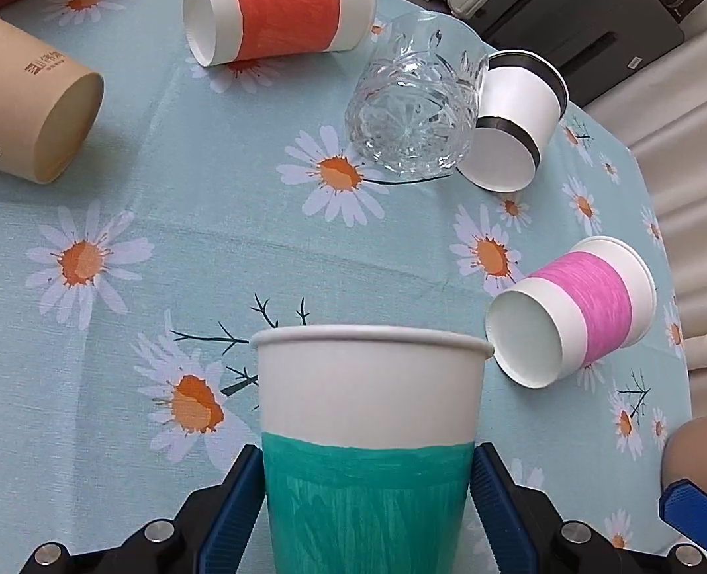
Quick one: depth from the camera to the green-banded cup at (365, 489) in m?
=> around 0.084 m
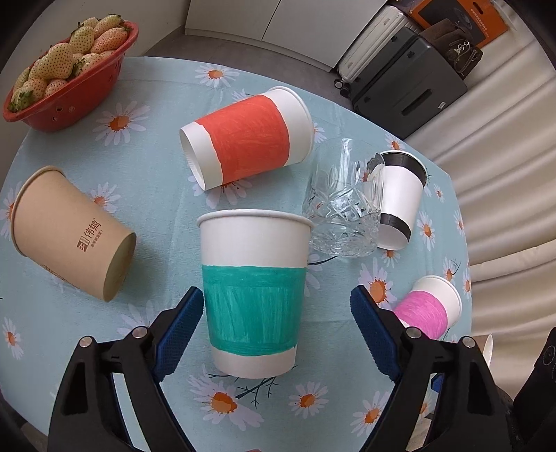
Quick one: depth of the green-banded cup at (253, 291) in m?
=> around 0.101 m
